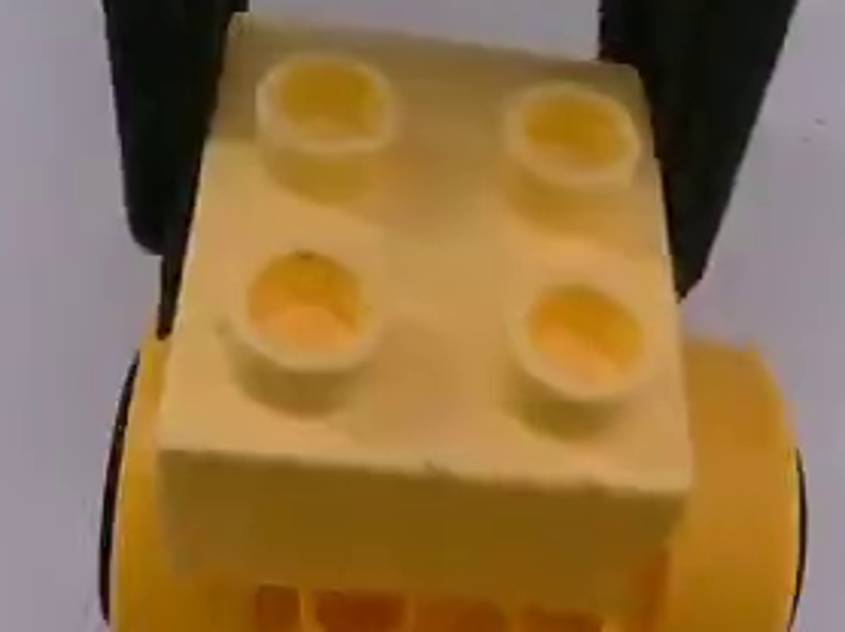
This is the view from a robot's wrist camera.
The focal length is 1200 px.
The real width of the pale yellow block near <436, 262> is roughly 3.2 centimetres.
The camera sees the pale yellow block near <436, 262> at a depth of 7.7 centimetres.
